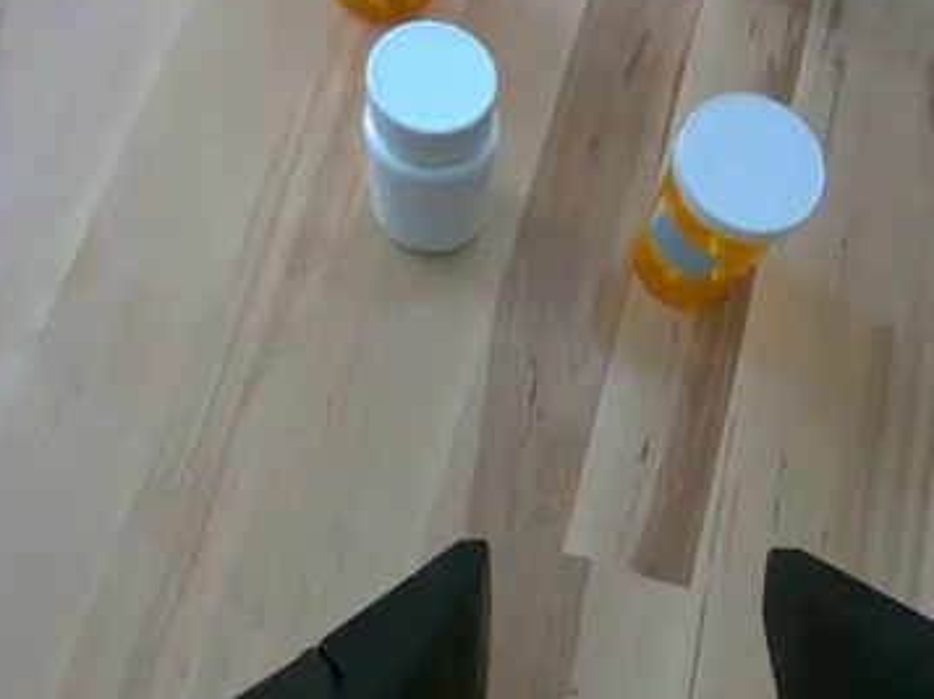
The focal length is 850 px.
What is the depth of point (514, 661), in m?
0.27
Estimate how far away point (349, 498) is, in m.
0.27
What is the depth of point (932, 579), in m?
0.30
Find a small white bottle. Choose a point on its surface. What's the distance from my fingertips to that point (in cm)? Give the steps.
Where the fingertips would meet: pixel (642, 593), depth ≈ 11.0 cm
Small white bottle: pixel (432, 79), depth ≈ 23.2 cm
Ahead = object depth - fingertip depth = 23.2 - 11.0 = 12.2 cm
Right of the fingertips ≈ -4.6 cm
Down from the fingertips ≈ -11.9 cm
Total distance = √(ahead² + right² + down²) = √(12.2² + (-4.6)² + (-11.9)²) = 17.7 cm
